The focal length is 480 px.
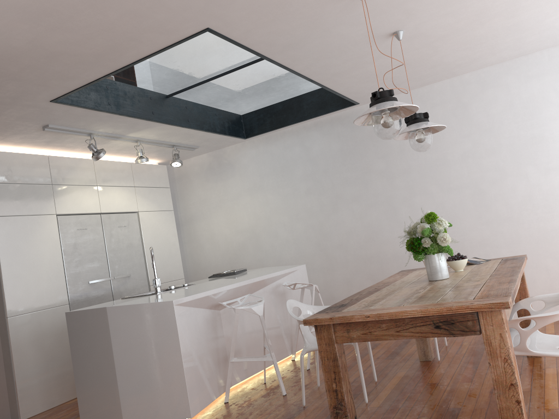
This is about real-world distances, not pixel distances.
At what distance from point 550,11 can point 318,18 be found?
1907mm

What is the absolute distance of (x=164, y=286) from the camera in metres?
6.05

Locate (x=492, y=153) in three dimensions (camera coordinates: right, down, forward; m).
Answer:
(2.11, -0.56, 4.79)

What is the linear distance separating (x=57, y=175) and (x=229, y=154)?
2.13 m

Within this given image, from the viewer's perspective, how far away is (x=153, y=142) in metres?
5.35

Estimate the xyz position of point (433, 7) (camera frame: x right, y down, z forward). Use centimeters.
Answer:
(103, -135, 324)

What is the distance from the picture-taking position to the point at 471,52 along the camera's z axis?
4274mm

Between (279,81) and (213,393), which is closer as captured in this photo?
(213,393)

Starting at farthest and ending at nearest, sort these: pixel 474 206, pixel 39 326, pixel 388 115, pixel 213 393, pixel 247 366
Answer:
1. pixel 474 206
2. pixel 39 326
3. pixel 247 366
4. pixel 213 393
5. pixel 388 115

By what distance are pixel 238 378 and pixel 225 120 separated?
299cm

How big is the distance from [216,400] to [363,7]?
3047 mm

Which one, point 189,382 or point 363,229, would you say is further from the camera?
point 363,229

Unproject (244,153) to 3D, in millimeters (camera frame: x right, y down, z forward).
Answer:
(-444, -724, 6200)

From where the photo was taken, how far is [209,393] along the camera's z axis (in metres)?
3.63

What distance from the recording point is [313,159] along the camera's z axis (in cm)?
574

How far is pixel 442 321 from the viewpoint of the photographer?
217 centimetres

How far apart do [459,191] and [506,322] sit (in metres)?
3.06

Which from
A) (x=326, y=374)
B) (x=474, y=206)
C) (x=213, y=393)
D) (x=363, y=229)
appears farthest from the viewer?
(x=363, y=229)

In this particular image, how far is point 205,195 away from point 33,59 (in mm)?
3657

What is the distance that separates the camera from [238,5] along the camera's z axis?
276cm

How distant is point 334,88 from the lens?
4.63 metres

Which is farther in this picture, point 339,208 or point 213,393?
point 339,208

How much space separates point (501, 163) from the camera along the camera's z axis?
15.6ft
